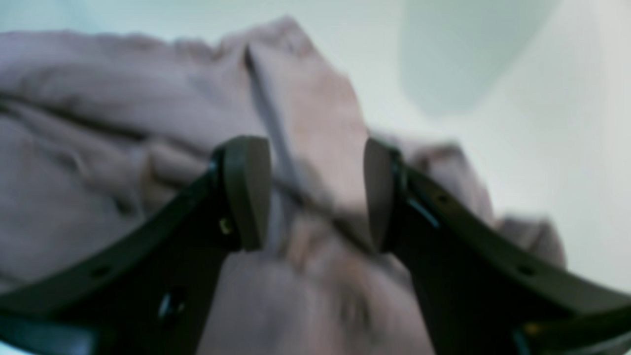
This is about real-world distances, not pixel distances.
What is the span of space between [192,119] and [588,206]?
0.263m

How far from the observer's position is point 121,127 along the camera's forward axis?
14.1 centimetres

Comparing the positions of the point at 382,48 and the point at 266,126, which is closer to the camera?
the point at 266,126

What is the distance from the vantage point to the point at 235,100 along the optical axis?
0.149 meters

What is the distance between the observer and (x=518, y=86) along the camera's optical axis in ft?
0.660

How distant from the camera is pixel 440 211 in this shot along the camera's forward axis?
7.1 cm

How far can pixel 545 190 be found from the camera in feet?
0.605

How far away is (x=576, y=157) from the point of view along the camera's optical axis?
19.2cm

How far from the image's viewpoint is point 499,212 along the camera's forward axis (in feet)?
0.586

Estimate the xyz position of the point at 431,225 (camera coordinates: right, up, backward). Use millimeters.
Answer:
(31, -13, -73)

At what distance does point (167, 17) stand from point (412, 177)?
21.3 centimetres

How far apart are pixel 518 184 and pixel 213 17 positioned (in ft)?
0.811

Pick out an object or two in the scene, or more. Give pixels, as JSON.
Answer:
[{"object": "t-shirt", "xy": [305, 123]}]

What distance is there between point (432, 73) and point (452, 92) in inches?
0.81

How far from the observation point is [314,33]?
20.0 cm

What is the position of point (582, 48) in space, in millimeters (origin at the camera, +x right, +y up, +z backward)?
(215, 105, -214)

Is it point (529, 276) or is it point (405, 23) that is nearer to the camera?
point (529, 276)
